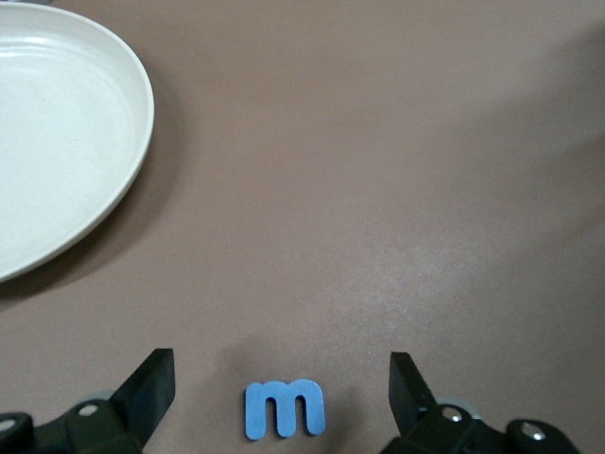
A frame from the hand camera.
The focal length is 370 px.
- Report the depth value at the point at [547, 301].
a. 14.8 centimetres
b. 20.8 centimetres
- b
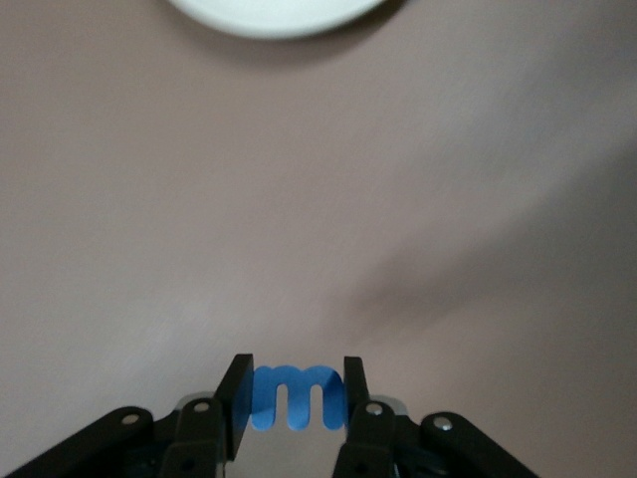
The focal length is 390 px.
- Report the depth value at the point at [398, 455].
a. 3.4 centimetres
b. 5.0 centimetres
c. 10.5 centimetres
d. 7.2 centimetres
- c
